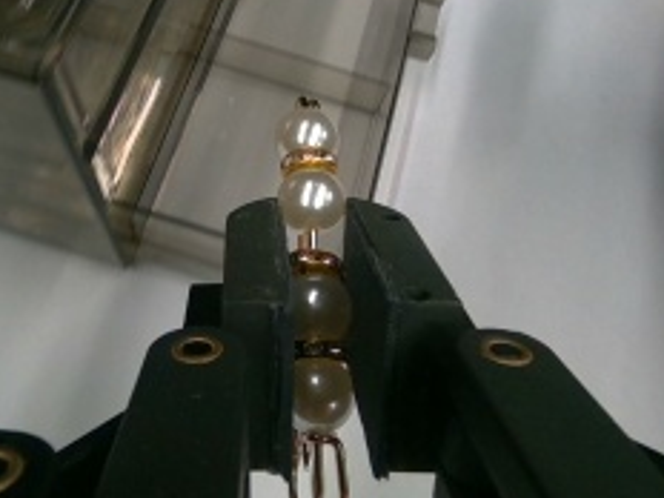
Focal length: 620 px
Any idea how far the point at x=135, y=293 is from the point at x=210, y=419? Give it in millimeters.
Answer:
142 millimeters
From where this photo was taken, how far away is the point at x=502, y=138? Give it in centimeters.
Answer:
23 centimeters
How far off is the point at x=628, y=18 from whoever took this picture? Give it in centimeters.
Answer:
26 centimeters
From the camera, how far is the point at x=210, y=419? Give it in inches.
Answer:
2 inches
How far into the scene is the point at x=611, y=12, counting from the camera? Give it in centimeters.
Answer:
26 centimeters
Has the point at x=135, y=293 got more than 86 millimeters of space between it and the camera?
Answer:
yes
